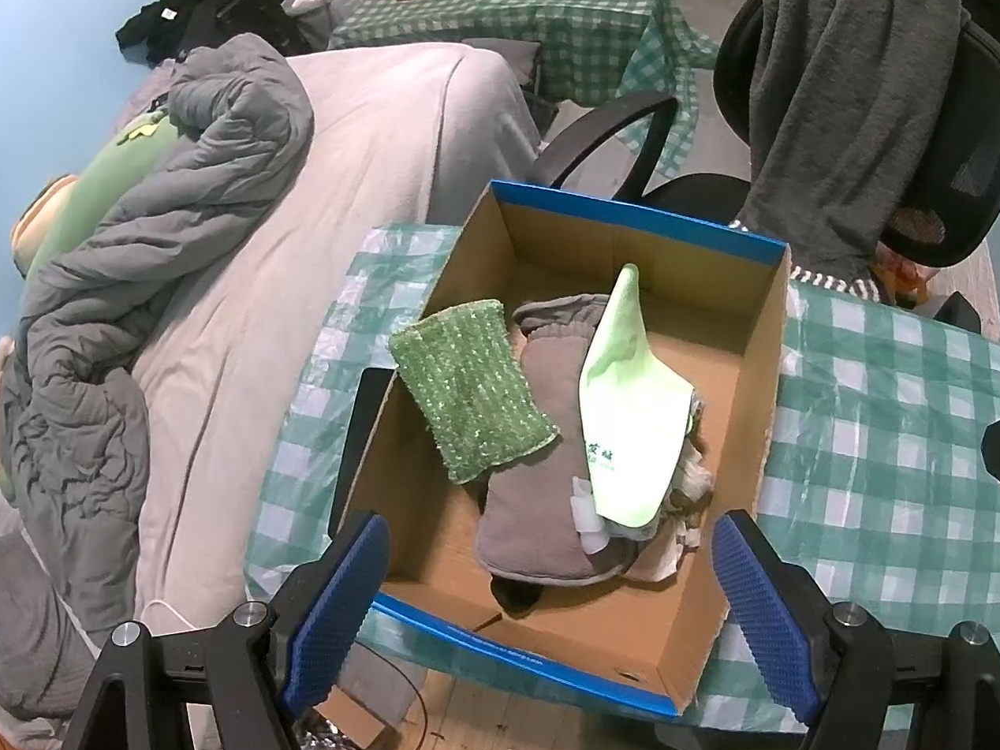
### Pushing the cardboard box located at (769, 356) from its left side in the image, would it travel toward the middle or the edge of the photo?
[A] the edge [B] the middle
A

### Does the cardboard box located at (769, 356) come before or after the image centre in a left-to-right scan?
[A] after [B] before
A

